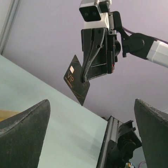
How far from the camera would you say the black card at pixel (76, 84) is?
26.4 cm

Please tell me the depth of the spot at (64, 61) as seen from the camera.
80.5 cm

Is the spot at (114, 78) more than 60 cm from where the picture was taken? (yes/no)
yes

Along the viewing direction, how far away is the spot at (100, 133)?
62.8 cm

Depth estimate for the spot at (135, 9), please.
65.4 cm

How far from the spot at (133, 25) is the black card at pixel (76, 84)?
54.5 cm

